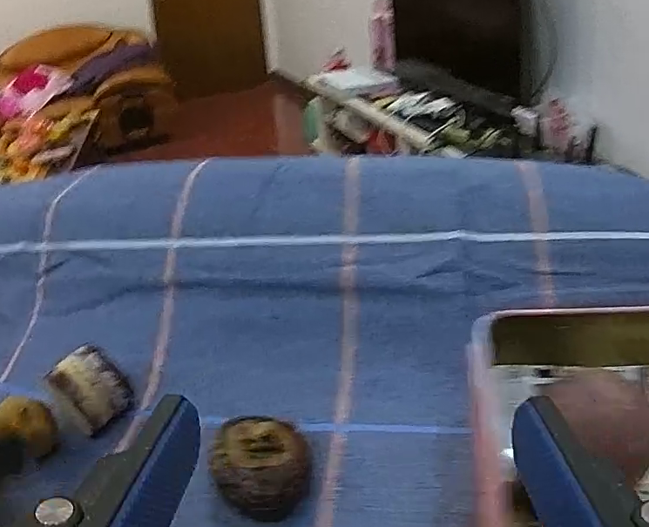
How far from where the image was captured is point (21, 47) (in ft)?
10.221

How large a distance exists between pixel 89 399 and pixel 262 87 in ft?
14.223

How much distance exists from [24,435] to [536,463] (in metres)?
0.192

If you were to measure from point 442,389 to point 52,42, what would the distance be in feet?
12.815

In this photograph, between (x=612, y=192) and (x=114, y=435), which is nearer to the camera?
(x=114, y=435)

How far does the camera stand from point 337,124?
7.181ft

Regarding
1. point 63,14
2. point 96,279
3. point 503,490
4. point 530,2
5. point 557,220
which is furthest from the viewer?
point 63,14

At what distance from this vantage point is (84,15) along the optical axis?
346.5 centimetres

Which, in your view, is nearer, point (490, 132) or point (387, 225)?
point (387, 225)

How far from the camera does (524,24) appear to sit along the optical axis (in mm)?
1276

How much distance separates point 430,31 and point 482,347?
1.770 meters

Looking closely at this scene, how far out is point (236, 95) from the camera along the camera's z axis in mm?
4125

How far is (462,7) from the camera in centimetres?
149.0

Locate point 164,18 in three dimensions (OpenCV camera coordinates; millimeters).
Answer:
(-1263, -1891, 3724)

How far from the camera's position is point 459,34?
1.559 meters

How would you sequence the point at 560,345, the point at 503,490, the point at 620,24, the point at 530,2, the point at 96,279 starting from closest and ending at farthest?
the point at 503,490
the point at 560,345
the point at 96,279
the point at 620,24
the point at 530,2

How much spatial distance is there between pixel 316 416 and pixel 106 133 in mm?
3131

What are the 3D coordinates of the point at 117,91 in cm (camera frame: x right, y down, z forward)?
(-123.1, -101.0, 287.9)

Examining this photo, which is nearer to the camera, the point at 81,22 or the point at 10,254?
the point at 10,254

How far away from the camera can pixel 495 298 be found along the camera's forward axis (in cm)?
22.8

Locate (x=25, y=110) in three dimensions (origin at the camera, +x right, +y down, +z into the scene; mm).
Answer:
(-1808, -914, 2771)

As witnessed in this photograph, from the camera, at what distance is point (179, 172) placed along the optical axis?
0.294m

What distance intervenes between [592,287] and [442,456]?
0.103m
